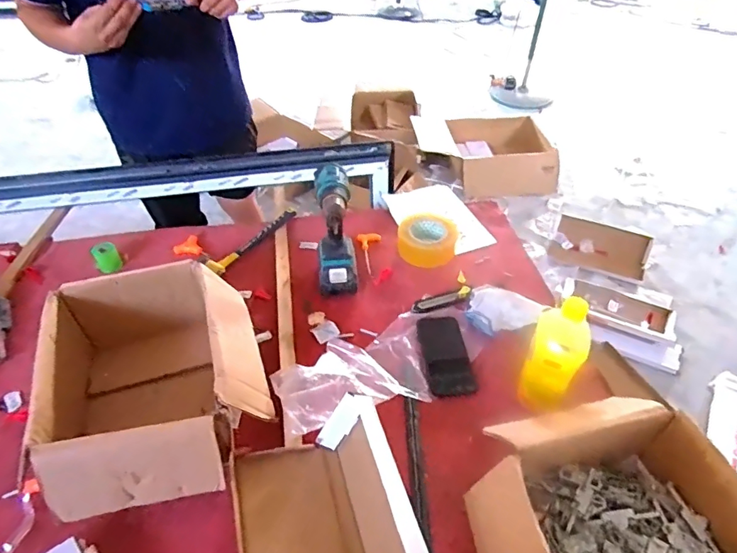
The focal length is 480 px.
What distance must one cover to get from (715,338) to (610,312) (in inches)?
15.23

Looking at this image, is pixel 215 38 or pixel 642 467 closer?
pixel 642 467

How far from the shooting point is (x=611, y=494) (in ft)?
2.009

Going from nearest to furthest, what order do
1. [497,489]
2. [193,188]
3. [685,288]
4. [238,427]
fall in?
[497,489], [238,427], [193,188], [685,288]

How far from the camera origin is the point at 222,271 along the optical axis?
998 millimetres

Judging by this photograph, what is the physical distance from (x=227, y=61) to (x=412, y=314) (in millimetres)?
942

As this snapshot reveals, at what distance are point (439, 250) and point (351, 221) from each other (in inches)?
9.16

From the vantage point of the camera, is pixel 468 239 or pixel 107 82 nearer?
pixel 468 239

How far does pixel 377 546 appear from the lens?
66.7cm

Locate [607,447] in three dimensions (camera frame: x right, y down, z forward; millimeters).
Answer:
(307, 220, 614)

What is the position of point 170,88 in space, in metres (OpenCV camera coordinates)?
(-0.540, -0.514, 1.303)

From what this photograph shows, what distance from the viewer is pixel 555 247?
2.390 metres

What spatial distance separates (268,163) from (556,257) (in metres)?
1.670

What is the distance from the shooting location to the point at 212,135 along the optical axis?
149.4cm

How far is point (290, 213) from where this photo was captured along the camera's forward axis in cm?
114.3

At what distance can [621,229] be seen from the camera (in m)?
2.342

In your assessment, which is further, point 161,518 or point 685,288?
point 685,288

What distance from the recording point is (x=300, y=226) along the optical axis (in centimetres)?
112.6

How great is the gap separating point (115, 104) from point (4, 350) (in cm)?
73.4

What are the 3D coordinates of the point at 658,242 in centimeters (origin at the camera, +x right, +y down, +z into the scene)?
(146.1, -17.3, 240.7)

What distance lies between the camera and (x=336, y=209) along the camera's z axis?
793mm

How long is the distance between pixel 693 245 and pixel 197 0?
8.058 feet

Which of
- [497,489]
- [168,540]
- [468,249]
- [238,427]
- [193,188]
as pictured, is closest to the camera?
[497,489]
